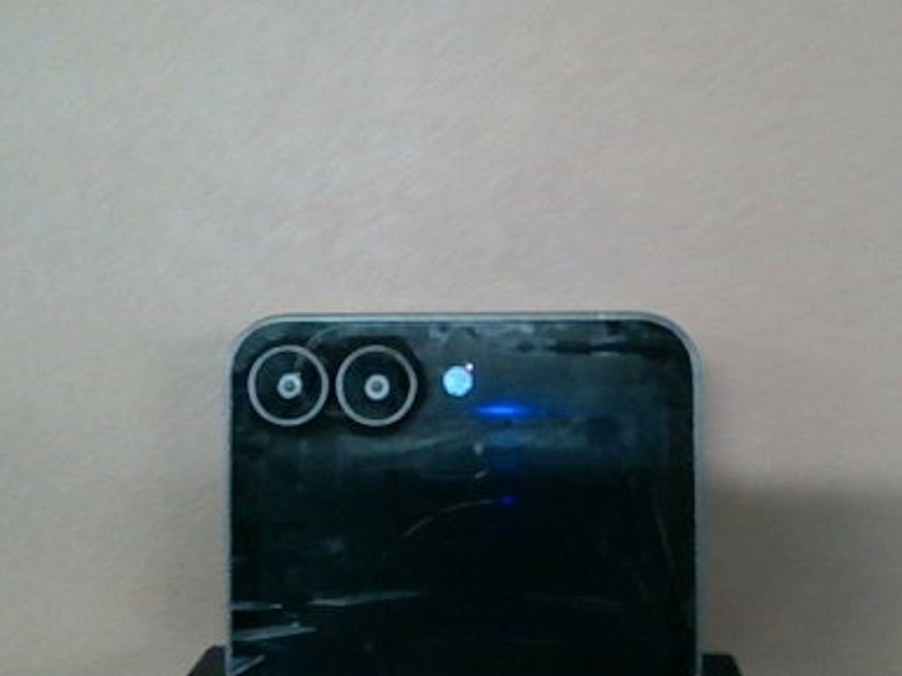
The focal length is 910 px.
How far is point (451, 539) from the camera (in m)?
0.142
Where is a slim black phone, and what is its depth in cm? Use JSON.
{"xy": [467, 660], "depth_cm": 14.2}
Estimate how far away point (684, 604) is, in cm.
14.2
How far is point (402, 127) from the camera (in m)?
0.162
